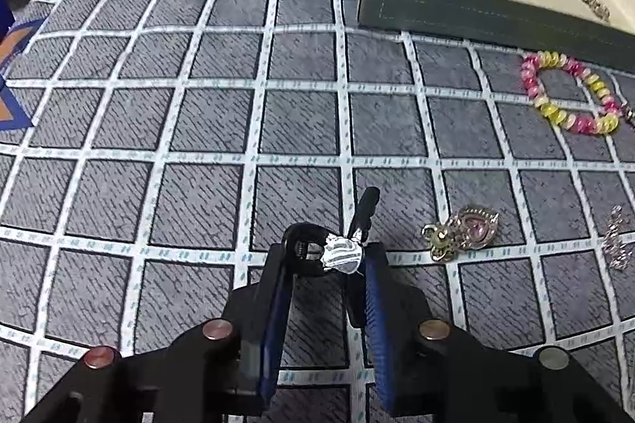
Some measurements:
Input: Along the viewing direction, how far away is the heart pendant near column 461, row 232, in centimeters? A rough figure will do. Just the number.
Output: 15
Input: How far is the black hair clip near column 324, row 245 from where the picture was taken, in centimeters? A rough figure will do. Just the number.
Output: 11
